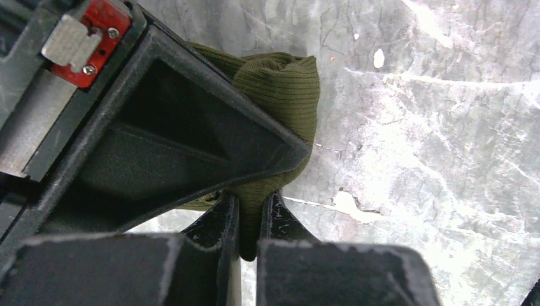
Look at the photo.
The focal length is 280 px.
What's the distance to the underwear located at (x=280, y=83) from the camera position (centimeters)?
Roughly 10.8 cm.

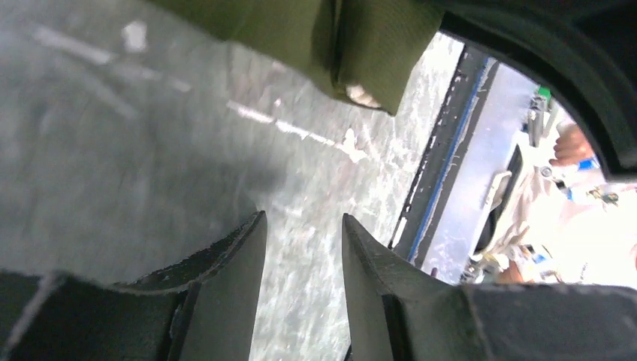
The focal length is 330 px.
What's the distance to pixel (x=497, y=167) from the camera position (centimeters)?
Roughly 64.0 cm.

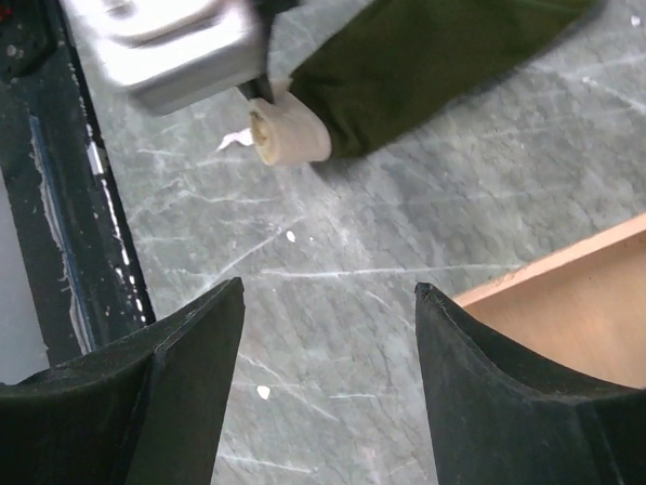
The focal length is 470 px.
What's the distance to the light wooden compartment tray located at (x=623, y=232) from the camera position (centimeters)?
Roughly 18.7 cm.

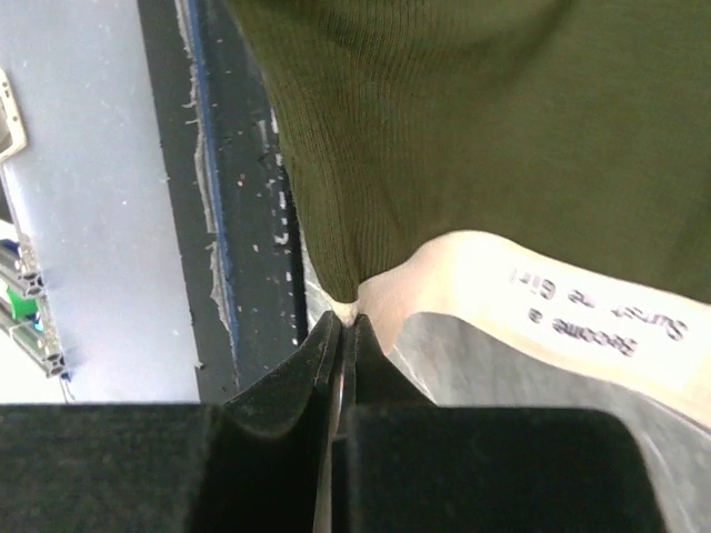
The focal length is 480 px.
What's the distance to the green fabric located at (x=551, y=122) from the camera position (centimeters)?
Roughly 14.8 cm.

